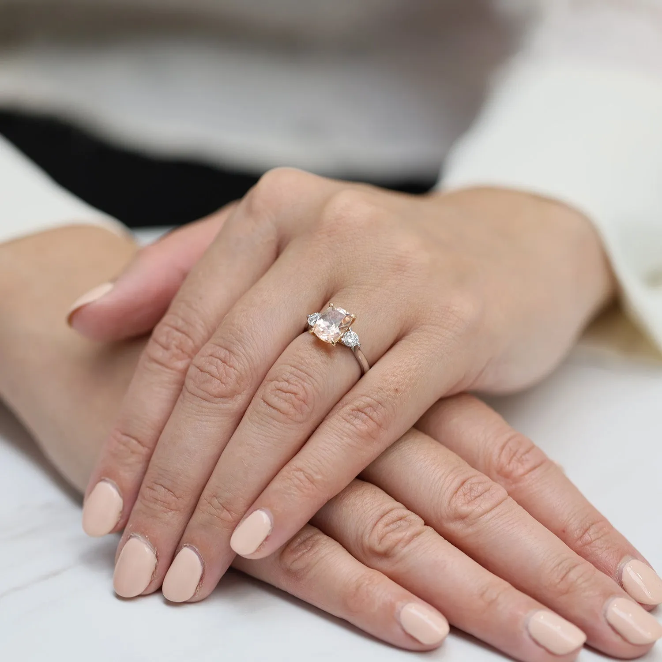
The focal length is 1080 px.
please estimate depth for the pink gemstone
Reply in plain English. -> Looks like 24 cm.
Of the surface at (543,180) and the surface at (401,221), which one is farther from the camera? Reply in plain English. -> Probably the surface at (543,180).
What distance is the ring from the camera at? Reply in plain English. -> Maybe 24 cm.
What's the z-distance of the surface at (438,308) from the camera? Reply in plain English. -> Looks like 25 cm.
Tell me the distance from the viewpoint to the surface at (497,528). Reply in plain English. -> I'd say 23 cm.
